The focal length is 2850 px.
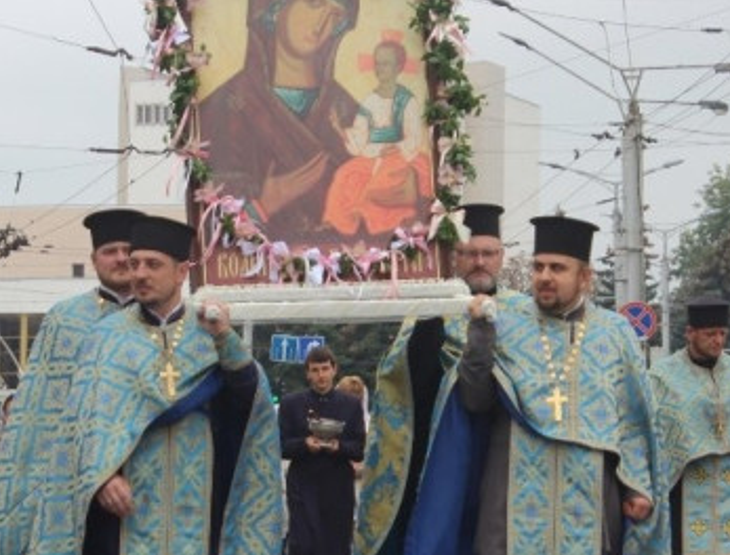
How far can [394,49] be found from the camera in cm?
1652

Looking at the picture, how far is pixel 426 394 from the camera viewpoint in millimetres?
11359

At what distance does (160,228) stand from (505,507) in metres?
1.67

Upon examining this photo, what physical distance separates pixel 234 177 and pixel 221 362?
19.7 ft

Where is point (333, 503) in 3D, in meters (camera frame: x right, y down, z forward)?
(-0.23, 1.65, 20.79)

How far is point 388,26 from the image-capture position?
16.6m

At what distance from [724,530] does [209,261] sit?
329 centimetres

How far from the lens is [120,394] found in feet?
34.3

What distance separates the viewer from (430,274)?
16163mm

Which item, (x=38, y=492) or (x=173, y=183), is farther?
(x=173, y=183)

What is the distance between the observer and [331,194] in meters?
16.3

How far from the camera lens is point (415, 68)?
16.4m

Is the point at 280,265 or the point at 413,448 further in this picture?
the point at 280,265

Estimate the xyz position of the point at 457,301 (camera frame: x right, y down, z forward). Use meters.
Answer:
(0.34, 0.09, 10.62)

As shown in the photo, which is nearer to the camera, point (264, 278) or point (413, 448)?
point (413, 448)

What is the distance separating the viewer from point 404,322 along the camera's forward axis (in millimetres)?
11257

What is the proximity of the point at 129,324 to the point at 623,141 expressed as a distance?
33.8m

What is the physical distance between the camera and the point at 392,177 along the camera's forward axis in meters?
16.3

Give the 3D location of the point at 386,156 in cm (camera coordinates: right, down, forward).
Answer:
(12, -69, 1632)

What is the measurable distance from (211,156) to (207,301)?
624 cm

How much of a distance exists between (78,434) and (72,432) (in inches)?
7.9
